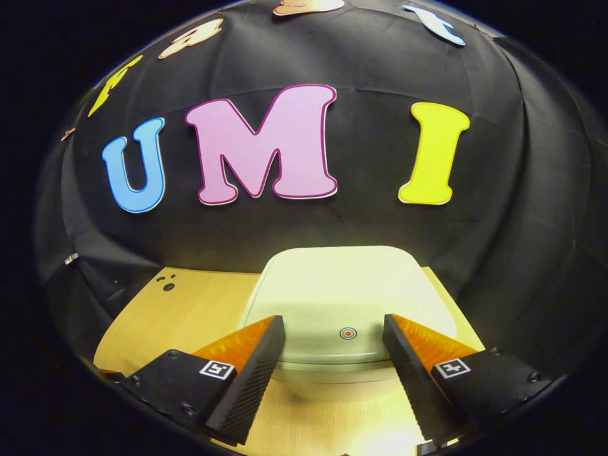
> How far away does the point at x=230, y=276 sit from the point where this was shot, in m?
about 0.699 m
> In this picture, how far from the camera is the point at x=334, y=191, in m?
about 0.459 m
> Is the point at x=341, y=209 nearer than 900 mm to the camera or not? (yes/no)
yes
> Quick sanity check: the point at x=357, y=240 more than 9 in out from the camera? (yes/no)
yes
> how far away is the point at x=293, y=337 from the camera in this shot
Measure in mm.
about 146 mm
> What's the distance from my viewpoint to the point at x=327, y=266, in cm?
about 25.1 cm
